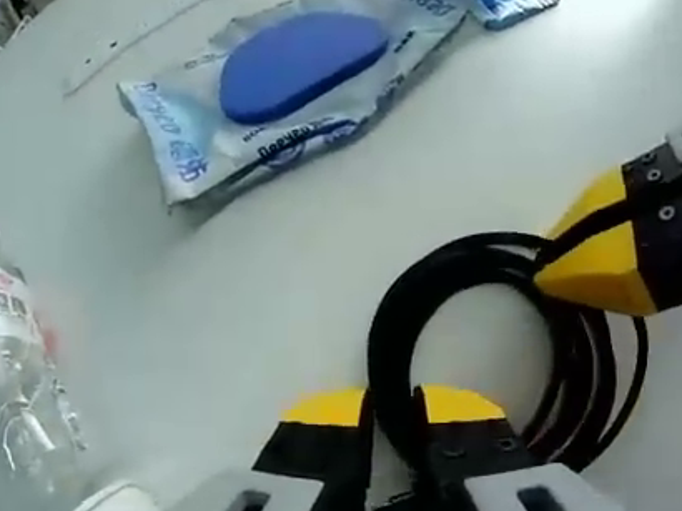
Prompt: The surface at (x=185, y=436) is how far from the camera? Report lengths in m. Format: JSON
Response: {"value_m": 0.125}

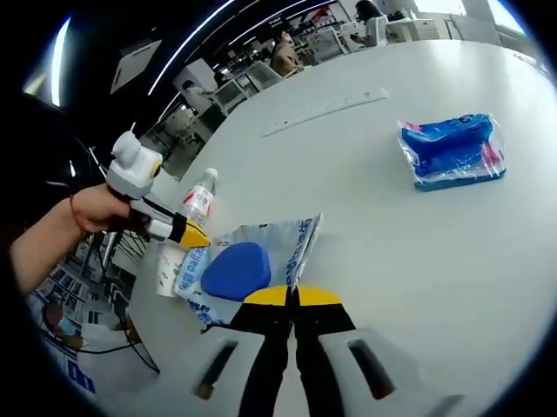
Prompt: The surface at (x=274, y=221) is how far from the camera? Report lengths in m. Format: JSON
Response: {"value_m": 0.236}

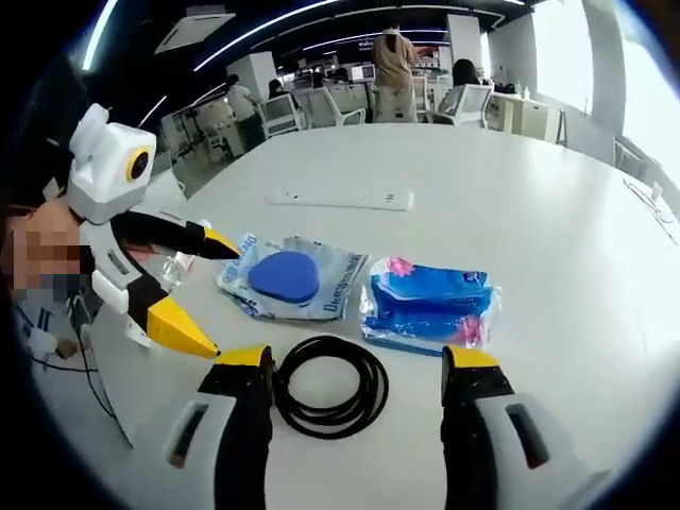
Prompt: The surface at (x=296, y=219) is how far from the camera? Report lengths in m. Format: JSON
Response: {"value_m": 0.396}

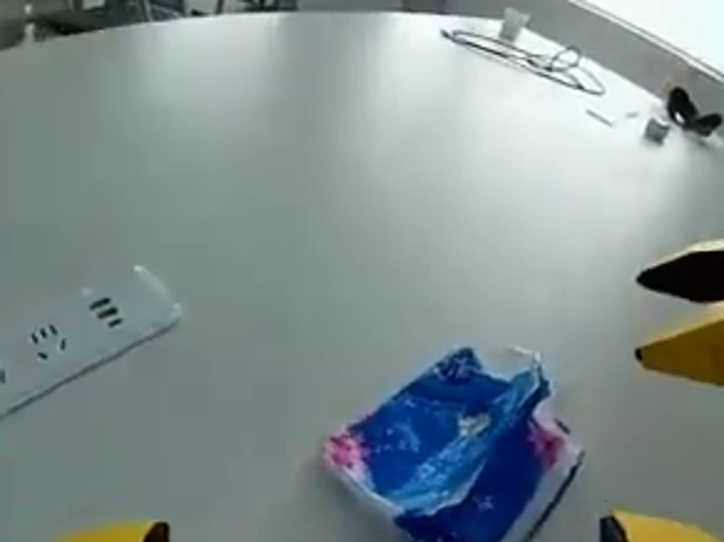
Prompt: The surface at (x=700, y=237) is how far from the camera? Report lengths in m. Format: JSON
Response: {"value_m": 0.608}

